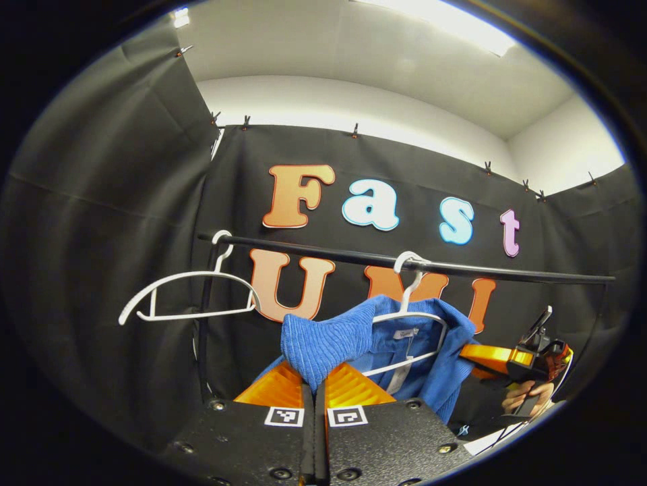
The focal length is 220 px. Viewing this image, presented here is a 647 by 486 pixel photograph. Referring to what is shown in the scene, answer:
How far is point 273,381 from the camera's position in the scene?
89mm

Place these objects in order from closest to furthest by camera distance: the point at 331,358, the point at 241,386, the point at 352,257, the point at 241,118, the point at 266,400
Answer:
the point at 266,400 → the point at 331,358 → the point at 352,257 → the point at 241,386 → the point at 241,118

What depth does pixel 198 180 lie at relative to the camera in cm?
80.3

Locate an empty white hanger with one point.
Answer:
[186,297]

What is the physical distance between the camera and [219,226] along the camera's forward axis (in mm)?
827

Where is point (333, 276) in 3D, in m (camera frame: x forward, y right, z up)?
(0.758, 0.035, -0.135)

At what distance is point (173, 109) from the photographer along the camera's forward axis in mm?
454

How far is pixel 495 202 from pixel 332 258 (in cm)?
98.6

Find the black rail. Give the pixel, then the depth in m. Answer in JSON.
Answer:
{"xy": [358, 256], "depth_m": 0.293}

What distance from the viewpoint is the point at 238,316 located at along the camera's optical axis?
78.8 cm

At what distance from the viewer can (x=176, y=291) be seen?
0.672 metres

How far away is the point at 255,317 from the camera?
78.2 centimetres

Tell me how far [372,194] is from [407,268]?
619 millimetres

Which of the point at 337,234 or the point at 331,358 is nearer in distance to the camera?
the point at 331,358

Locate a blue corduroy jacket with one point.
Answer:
(331, 341)

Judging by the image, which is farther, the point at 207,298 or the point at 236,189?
the point at 236,189

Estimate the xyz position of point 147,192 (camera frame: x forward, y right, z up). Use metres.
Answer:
(0.510, -0.573, 0.194)

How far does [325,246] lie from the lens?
2.553 feet

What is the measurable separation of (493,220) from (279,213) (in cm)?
96.5

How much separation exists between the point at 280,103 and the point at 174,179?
792mm
